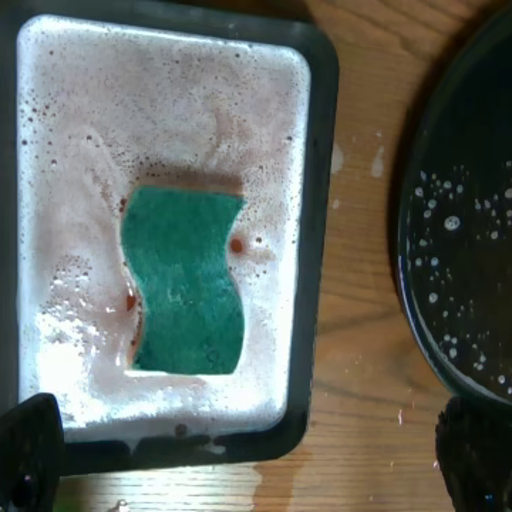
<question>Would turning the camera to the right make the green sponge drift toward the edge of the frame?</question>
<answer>yes</answer>
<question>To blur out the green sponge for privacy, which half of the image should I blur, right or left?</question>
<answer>left</answer>
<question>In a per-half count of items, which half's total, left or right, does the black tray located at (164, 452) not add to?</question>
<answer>right</answer>
